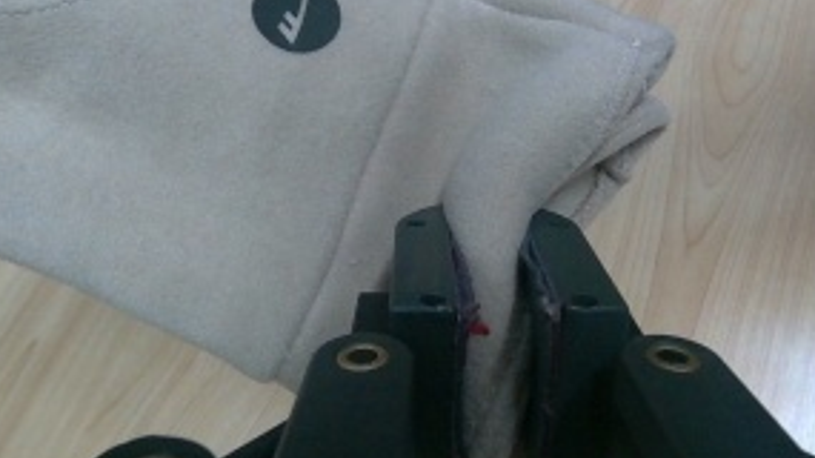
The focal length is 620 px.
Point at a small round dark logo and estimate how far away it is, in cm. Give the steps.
Location: (295, 7)
Endpoints: (253, 15), (338, 15)
Apparent size = 338 - 253 = 85 px
True size: about 2.0 cm
Depth = focal length * true size / apparent size = 620 * 2.0 / 85 = 14.6 cm
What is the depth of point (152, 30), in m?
0.137
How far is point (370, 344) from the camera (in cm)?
7.4
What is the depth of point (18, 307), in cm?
32.6
